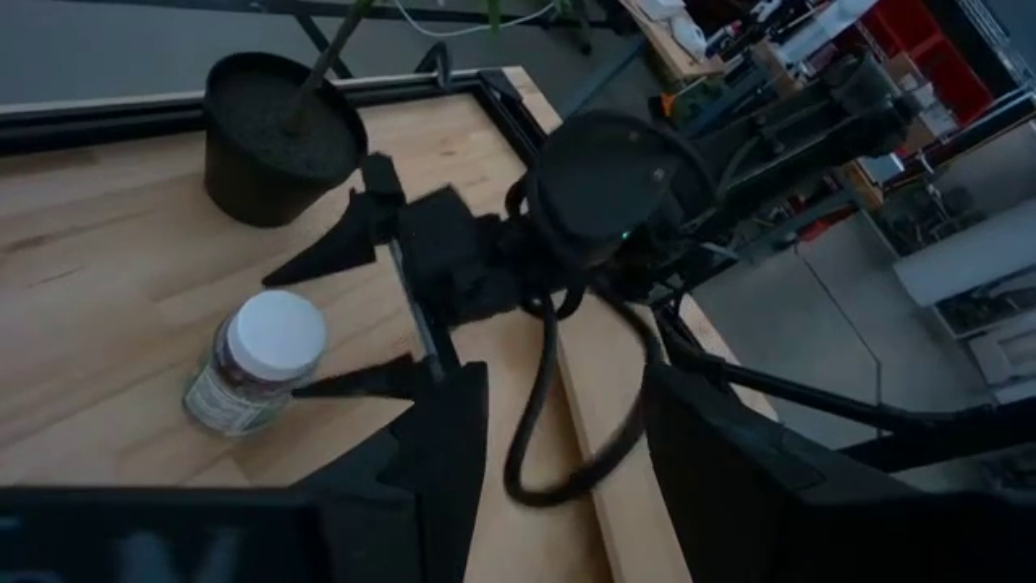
(1) What's the white cap at pixel (279, 329)'s width in mm?
Solution: 49
